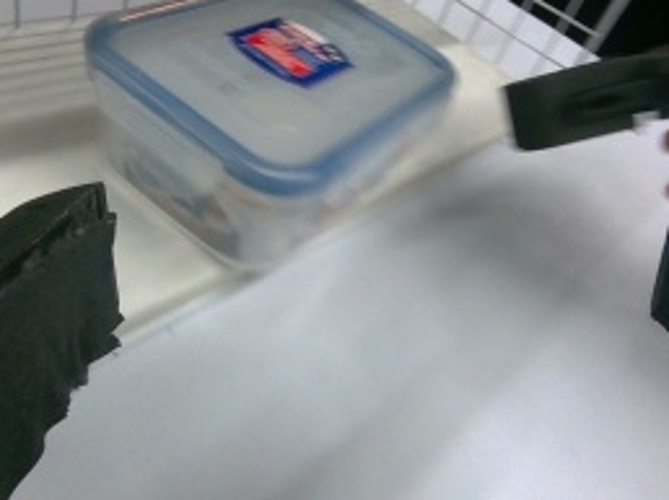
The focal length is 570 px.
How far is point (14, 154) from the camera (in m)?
0.20
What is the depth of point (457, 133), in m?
0.29
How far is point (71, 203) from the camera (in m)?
0.08
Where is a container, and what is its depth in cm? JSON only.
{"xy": [268, 112], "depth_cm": 17.2}
